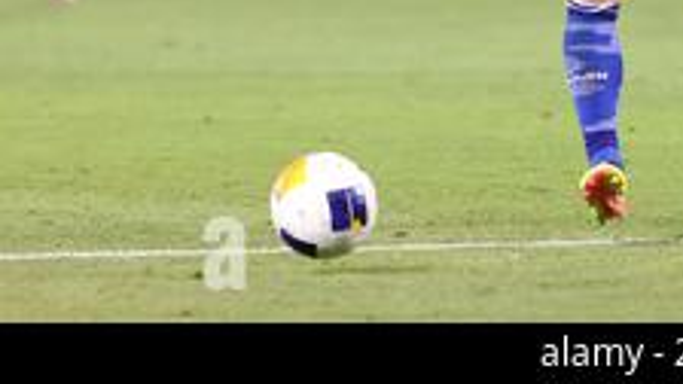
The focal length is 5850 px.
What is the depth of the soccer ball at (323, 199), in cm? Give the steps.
Opposite edges: (269, 205), (378, 205)
True span ≈ 30.5 cm
Span in the image = 378 - 269 = 109 px
Distance from the camera = focal length × true span / span in the image = 5850 × 30.5 / 109 = 1636.9 cm
